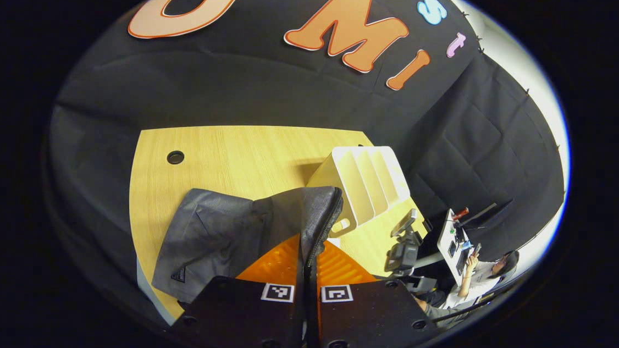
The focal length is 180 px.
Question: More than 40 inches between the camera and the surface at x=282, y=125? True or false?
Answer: false

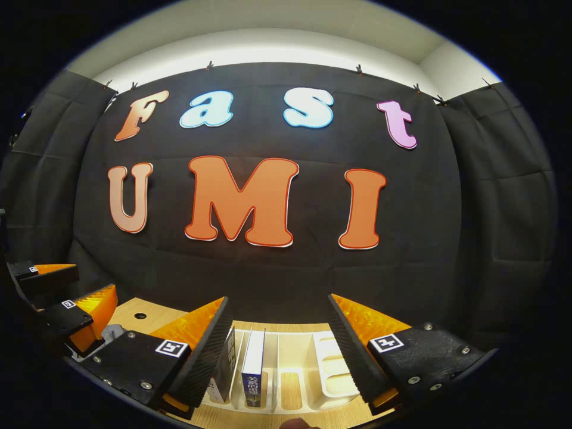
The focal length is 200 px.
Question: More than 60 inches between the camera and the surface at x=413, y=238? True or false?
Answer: false

